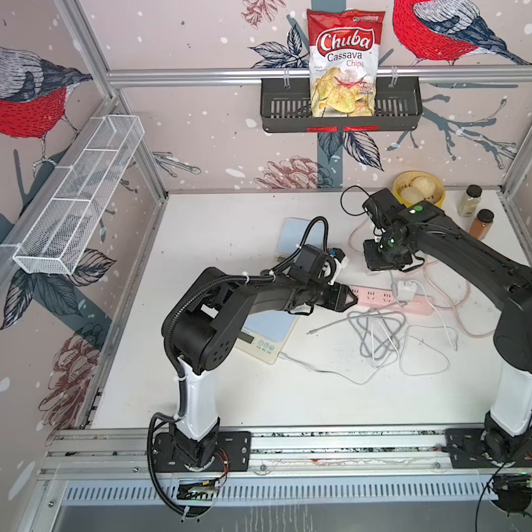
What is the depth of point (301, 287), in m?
0.741
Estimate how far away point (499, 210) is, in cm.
118.0
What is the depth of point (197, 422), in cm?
60.5
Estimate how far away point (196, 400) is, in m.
0.577
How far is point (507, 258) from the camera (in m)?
0.544
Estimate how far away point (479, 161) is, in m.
1.227
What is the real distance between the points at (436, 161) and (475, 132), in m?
0.151
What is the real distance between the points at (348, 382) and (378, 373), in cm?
7.6
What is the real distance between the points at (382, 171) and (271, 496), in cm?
93.4
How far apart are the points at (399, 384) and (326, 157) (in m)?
0.709
